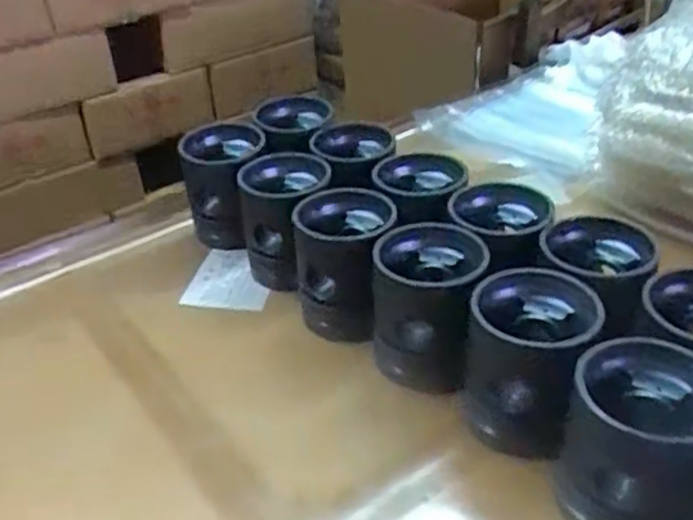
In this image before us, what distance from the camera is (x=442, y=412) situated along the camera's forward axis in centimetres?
59.3

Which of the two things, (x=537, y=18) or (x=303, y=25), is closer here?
(x=537, y=18)

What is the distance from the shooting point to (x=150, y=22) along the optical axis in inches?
74.63

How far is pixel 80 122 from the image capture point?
1777 mm

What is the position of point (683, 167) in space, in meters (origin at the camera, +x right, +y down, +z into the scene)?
(0.344, -0.094, 0.742)

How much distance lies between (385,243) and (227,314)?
196 millimetres

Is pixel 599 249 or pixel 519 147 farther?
pixel 519 147

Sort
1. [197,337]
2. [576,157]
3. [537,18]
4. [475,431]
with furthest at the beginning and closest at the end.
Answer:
[537,18] > [576,157] > [197,337] > [475,431]

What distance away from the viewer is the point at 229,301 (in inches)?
29.44

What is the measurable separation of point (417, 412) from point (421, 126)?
510mm

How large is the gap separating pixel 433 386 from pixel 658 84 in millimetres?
392

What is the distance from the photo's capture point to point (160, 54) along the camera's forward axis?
6.625 feet

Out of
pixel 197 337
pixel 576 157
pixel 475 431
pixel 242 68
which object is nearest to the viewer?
pixel 475 431

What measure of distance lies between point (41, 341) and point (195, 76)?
145.8 centimetres

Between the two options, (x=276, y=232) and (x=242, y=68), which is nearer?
(x=276, y=232)

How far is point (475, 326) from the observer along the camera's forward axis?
51.5cm

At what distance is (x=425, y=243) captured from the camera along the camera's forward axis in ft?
2.06

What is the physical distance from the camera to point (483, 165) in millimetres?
950

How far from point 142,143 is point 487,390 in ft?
5.98

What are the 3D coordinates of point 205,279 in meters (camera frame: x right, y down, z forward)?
(-0.148, 0.021, 0.762)

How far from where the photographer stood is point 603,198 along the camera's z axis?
2.737 feet

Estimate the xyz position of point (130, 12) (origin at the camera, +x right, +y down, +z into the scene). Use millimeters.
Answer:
(-550, -632, 1851)

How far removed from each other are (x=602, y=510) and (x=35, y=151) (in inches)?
67.07
